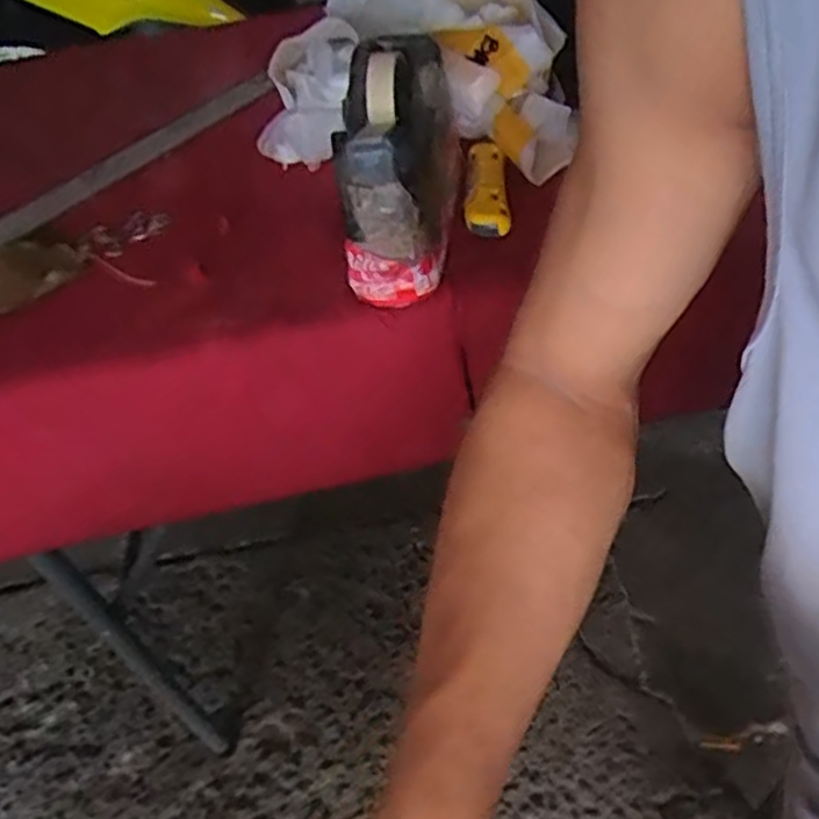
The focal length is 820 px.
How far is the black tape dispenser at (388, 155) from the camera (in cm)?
58.6
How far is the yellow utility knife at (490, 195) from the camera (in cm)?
64.3
